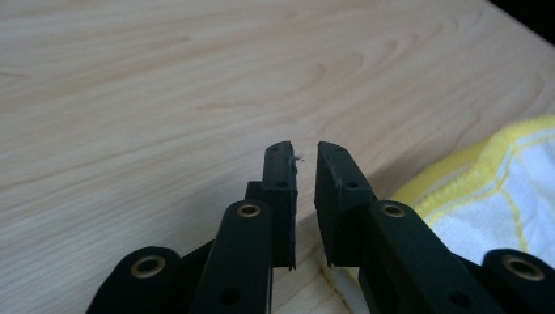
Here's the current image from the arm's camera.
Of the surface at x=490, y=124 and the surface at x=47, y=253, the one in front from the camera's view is the surface at x=47, y=253.
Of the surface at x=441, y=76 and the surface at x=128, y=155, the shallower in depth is the surface at x=128, y=155.
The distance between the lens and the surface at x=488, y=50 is 11.3 inches.
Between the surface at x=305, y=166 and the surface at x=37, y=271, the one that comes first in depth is the surface at x=37, y=271.
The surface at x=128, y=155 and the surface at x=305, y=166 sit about 3.5 inches from each other.
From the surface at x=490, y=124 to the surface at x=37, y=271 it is 11.2 inches.
